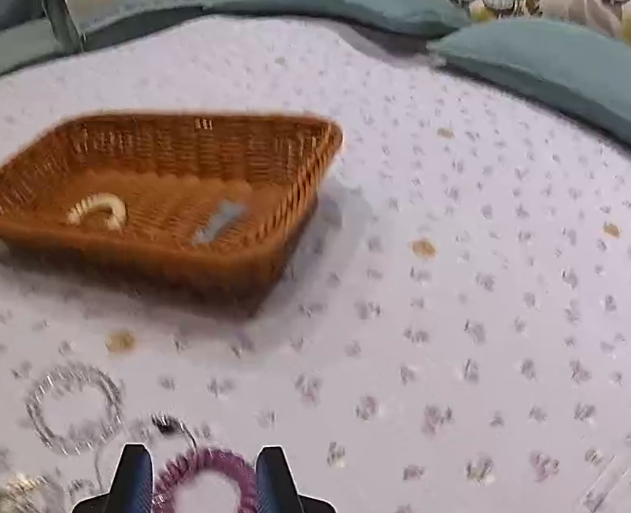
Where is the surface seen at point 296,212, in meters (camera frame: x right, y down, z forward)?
(-0.011, -0.026, 0.282)

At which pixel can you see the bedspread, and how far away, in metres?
(522, 410), 0.242 metres

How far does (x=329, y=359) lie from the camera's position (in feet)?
0.889

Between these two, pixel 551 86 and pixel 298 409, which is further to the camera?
pixel 551 86

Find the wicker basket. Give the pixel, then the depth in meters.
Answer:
[19,182], 0.380 meters

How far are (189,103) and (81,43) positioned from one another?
651mm

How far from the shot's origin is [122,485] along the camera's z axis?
0.087 metres

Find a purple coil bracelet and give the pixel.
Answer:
[204,500]

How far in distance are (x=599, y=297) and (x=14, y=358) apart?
0.432 m

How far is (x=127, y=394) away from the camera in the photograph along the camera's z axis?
0.810 feet

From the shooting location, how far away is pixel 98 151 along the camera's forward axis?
449 millimetres

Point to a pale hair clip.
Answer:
[219, 220]

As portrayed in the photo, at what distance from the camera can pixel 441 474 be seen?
0.211 meters

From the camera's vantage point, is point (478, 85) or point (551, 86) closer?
point (551, 86)

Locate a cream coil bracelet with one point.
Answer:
(96, 204)

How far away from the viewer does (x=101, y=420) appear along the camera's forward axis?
231 mm

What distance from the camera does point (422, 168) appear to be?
0.497 meters

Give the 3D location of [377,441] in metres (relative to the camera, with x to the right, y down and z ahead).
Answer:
(0.033, 0.089, 0.226)

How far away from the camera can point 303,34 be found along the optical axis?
84.8cm

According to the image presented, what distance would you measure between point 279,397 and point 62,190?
31.6cm

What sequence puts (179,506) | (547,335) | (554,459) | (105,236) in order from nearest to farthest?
(179,506) < (554,459) < (105,236) < (547,335)

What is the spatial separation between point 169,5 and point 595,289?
1146 millimetres

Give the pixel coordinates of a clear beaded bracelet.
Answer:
(75,407)
